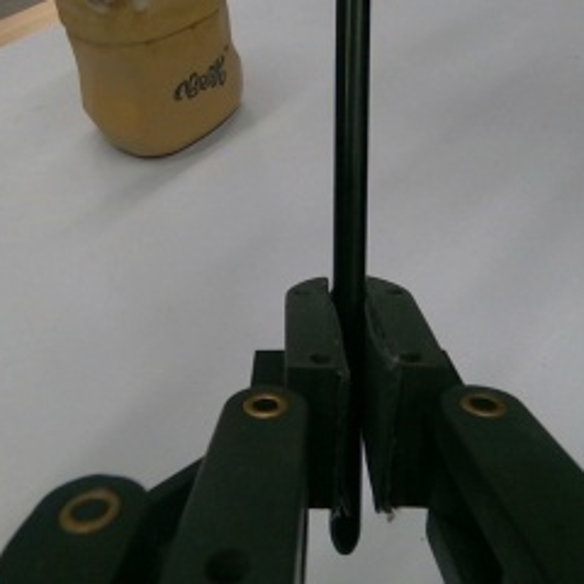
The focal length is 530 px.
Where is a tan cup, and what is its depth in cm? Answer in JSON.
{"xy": [152, 45], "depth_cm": 22.8}
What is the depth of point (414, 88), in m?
0.30
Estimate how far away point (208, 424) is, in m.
0.18
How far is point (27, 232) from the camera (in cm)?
24.5
